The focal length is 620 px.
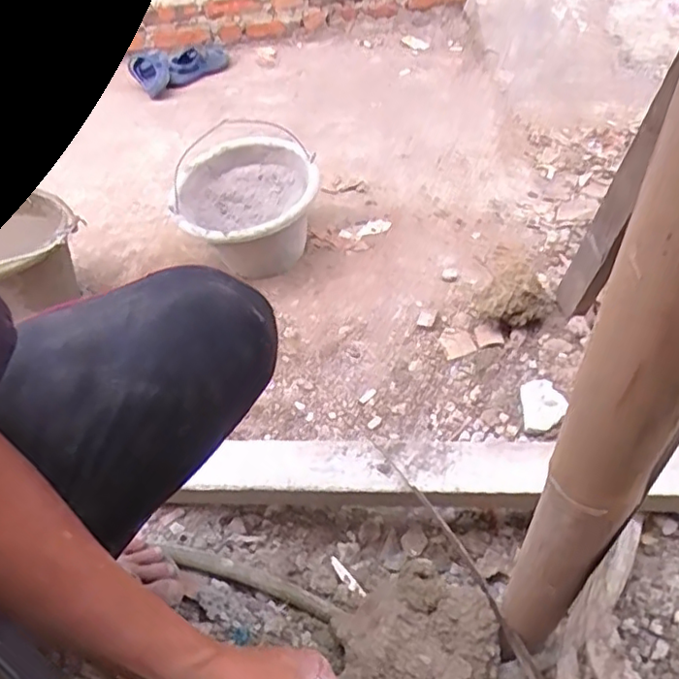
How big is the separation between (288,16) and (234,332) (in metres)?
1.502

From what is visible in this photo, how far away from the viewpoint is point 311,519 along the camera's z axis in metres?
0.821

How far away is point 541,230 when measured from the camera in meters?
1.185

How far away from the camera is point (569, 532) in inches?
17.27

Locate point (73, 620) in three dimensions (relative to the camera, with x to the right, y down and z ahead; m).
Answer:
(-0.170, 0.180, 0.395)

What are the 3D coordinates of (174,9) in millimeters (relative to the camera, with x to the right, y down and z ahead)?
(-434, -867, 1620)

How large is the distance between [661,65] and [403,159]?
2.140 feet

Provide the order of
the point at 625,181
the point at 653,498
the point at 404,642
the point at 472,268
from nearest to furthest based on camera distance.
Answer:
the point at 404,642
the point at 653,498
the point at 625,181
the point at 472,268

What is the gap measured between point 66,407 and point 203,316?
0.356 feet

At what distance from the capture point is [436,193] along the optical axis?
1253mm

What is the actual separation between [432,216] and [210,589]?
0.808 m

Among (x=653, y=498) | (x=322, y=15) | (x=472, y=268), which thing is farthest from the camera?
(x=322, y=15)

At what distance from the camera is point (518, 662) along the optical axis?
0.625m

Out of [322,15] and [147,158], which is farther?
[322,15]

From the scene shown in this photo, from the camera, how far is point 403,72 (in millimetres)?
1562

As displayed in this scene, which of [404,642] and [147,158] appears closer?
[404,642]

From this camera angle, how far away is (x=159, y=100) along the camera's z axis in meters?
1.523

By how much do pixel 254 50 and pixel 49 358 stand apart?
56.62 inches

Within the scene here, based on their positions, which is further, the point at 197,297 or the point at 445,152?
the point at 445,152

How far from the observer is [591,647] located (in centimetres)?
56.1

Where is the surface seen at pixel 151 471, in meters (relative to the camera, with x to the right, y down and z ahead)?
(-0.129, 0.091, 0.423)

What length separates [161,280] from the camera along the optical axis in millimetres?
440

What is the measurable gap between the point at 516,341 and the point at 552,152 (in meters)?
0.591
